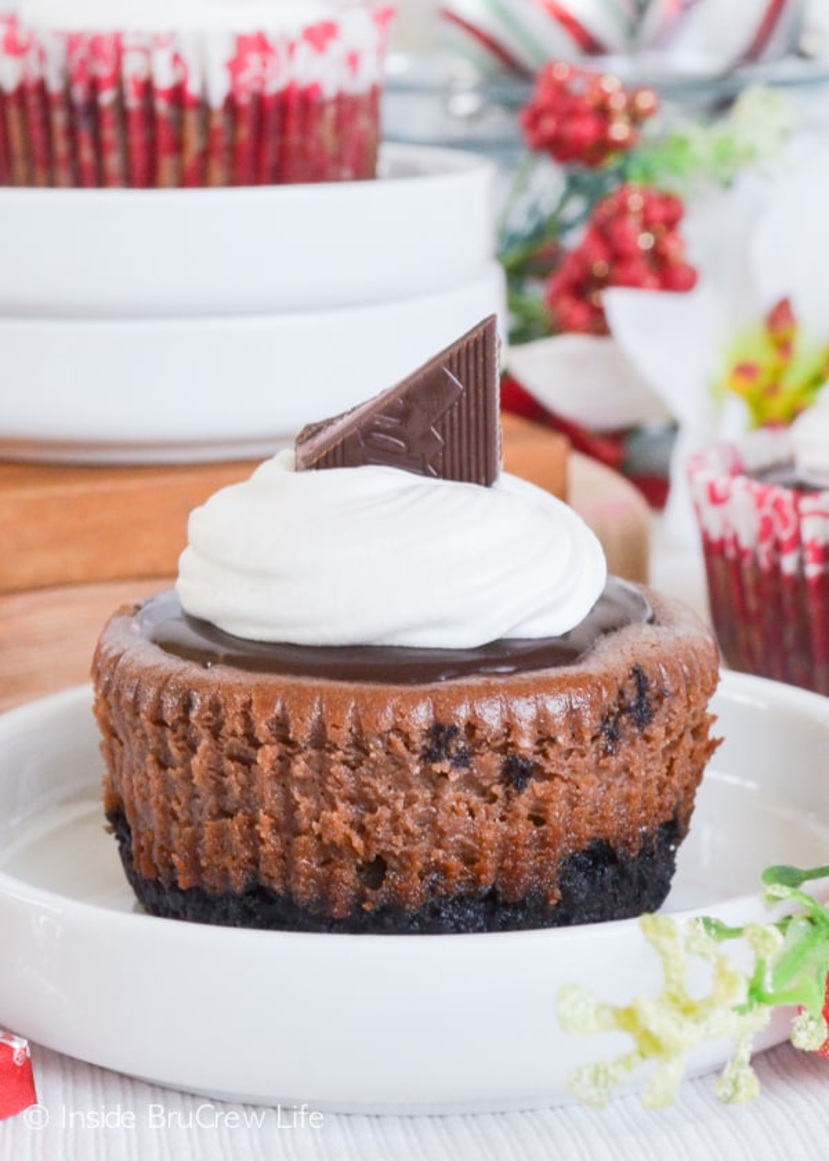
> how far away is the point at x=348, y=332 from the camera in this shot
Round it. Spell it out.
thirty-eight centimetres
> What's the camera depth reading for the chocolate ganache topping at x=387, y=659? Round it. Spell it out.
twenty-nine centimetres
> camera to the whipped cream swirl at x=388, y=559 distance pls
Round it. Spell it out.
twenty-nine centimetres
> Could you check if the point at x=185, y=423 is closer to the camera than 50 centimetres? Answer yes or no.
yes
> Which is farther away in this picture, the point at x=105, y=206 or the triangular chocolate wedge?
the point at x=105, y=206
> In this picture, how far from the camera is the cupcake at x=402, y=690? Round it. Spell it out.
twenty-eight centimetres
> What is the distance between the camera and the point at x=337, y=271? Round it. Spell it out.
thirty-eight centimetres
